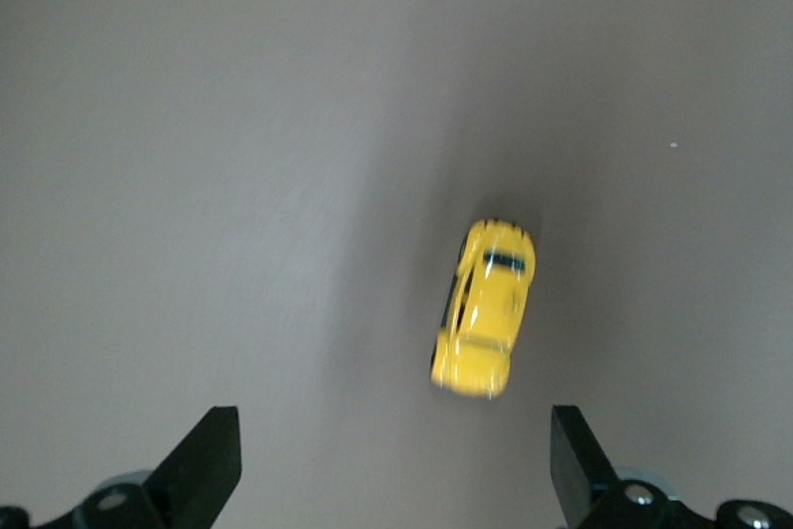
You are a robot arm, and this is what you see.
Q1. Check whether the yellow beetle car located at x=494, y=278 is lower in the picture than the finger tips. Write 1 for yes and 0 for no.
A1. 0

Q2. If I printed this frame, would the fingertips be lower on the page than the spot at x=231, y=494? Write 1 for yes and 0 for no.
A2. 0

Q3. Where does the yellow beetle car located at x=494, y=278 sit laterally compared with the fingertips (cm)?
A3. 4.5 centimetres right

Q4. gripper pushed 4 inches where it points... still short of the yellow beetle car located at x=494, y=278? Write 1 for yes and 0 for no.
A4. 1

